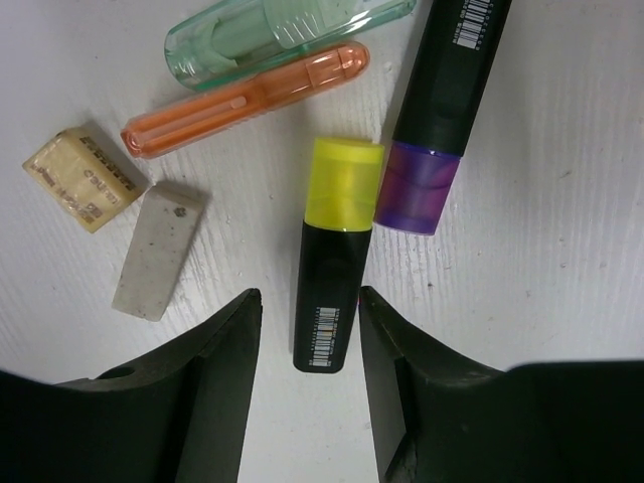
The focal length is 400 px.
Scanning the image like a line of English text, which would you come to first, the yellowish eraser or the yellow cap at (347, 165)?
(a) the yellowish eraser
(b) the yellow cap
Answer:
a
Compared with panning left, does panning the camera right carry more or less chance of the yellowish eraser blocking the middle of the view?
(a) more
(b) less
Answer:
b
